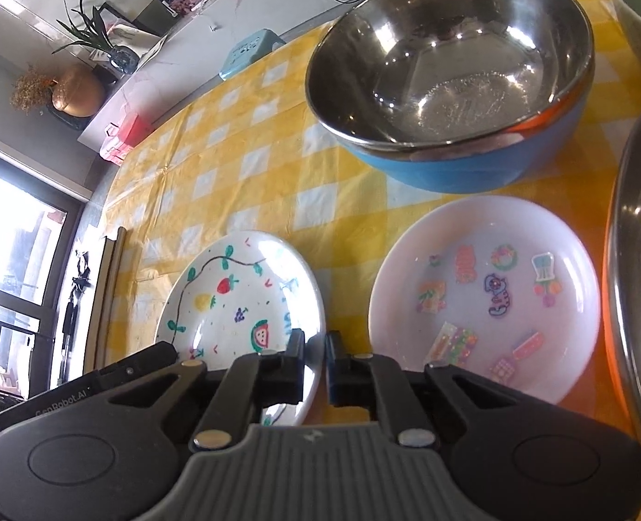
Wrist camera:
Query: How far is pixel [411, 323] from where the picture was taken (centimetres)? A rough figure will do.
Result: 15 cm
Query: I want to know how far pixel [113, 360] is from the camera. In centimetres, please. A rough figure will do.
Result: 29 cm
Query: Estimate how far from the lens pixel [345, 401] is. In centimetres, please. A rough figure will do.
Result: 9 cm
Query: Pixel [159, 266] vs pixel [46, 240], which is nearer the lens?
Result: pixel [159, 266]
Query: Tell me: pixel [434, 6] or pixel [135, 451], which is nearer the camera?
Result: pixel [135, 451]
Query: What is the direct line distance between pixel [46, 240] and pixel [113, 360] (centimetres)? A rough figure will do.
Result: 256 cm
